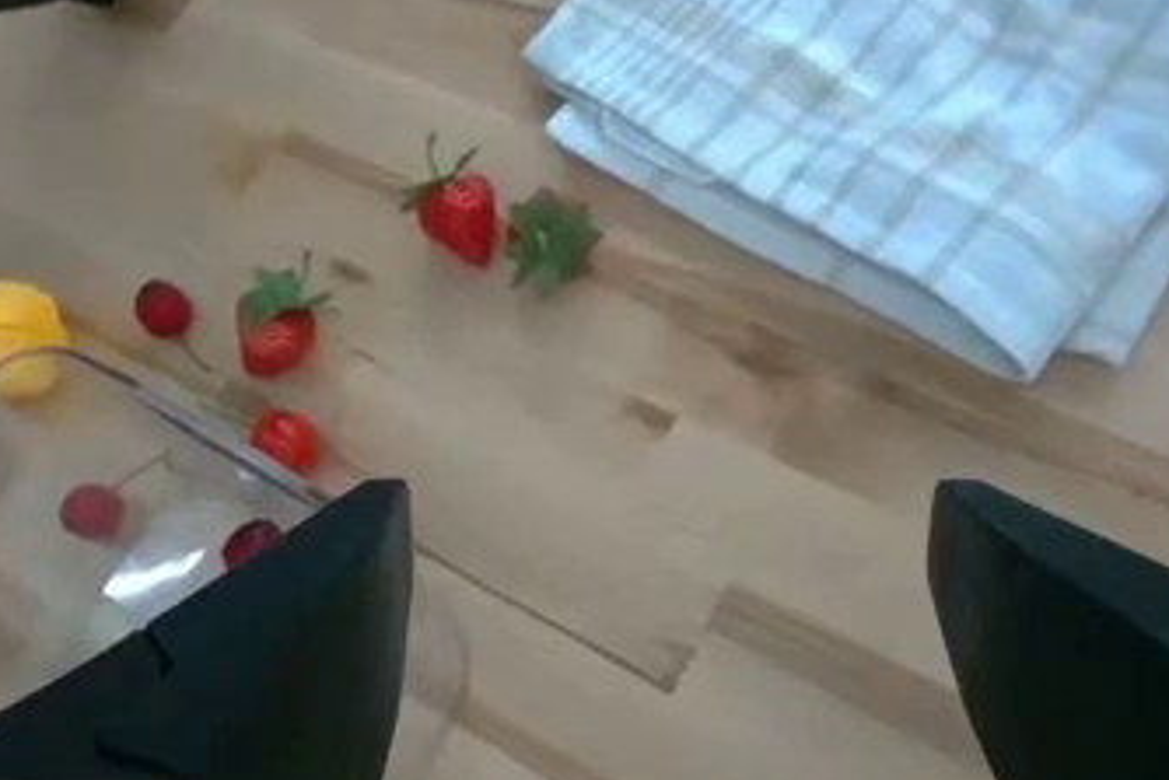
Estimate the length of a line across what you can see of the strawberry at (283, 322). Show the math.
Real size ≈ 4.1 cm
Edge pixels: (283, 271), (283, 372)
Size in the image = 372 − 271 = 101 px
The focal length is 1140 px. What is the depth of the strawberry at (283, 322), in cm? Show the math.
Distance from the camera = focal length × real size ÷ size in the image = 1140 × 4.1 ÷ 101 = 46.3 cm
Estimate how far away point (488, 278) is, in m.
0.455
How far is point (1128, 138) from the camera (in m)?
0.387
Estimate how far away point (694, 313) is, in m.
0.429
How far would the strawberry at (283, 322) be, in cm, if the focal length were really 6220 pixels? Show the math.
Distance from the camera = focal length × real size ÷ size in the image = 6220 × 4.1 ÷ 101 = 252.5 cm
